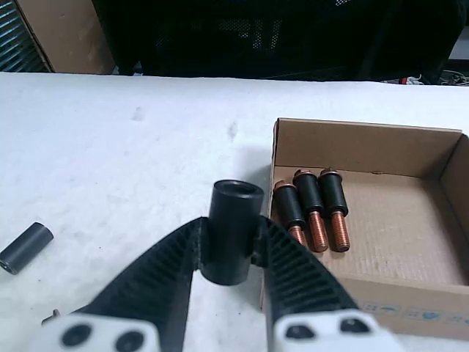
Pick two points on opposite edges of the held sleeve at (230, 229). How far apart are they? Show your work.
Physical span: about 4.2 cm
Edges: (216, 283), (243, 181)
Apparent span = sqrt((243 - 216)^2 + (283 - 181)^2) = 106 px
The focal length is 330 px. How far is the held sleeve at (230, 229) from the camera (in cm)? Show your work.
Distance = focal length * physical span / apparent span = 330 * 4.2 / 106 = 13.1 cm
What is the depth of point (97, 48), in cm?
129.2
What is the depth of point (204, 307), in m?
0.207
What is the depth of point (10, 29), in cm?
89.0
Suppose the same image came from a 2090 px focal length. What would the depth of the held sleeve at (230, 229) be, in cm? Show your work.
Distance = focal length * physical span / apparent span = 2090 * 4.2 / 106 = 82.8 cm
